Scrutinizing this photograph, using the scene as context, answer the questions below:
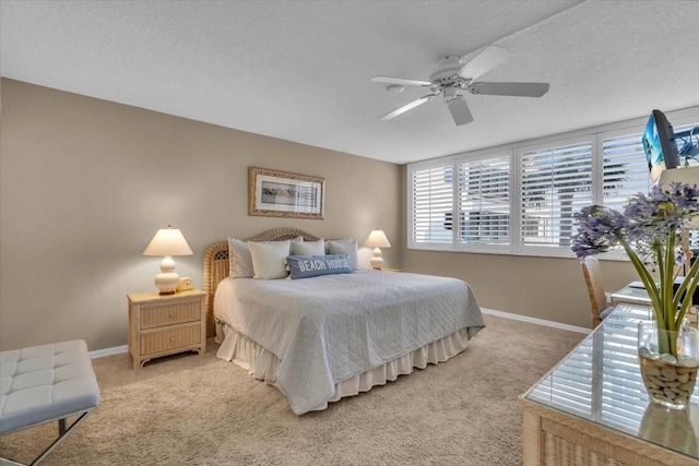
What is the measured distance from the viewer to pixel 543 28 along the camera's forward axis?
75.7 inches

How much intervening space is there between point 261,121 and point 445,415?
3.32 m

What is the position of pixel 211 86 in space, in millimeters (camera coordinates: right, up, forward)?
(-1201, 1272, 2727)

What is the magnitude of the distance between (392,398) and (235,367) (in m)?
1.45

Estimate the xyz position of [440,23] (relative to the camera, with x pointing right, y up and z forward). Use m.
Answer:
(0.54, 1.25, 1.87)

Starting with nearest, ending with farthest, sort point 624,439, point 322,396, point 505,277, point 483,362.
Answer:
point 624,439 → point 322,396 → point 483,362 → point 505,277

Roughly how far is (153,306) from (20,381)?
135 centimetres

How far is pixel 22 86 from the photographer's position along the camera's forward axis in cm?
267

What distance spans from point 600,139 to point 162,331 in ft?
16.8

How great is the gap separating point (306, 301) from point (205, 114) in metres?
2.42

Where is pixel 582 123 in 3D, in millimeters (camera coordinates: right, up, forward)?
(2676, 1253, 3600)

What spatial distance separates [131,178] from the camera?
3.16 meters

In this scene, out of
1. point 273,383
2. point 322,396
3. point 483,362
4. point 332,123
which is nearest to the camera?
point 322,396

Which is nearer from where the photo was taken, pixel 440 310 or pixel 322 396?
pixel 322 396

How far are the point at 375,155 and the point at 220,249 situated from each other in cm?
285

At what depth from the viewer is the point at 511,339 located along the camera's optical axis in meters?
3.57

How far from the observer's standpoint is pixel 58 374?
1559mm

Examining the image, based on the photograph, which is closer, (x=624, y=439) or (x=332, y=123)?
(x=624, y=439)

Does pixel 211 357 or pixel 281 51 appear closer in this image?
pixel 281 51

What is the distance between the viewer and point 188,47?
7.09 feet

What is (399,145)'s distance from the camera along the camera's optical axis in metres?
4.55

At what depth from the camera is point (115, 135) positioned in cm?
308

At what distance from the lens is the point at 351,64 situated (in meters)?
2.35
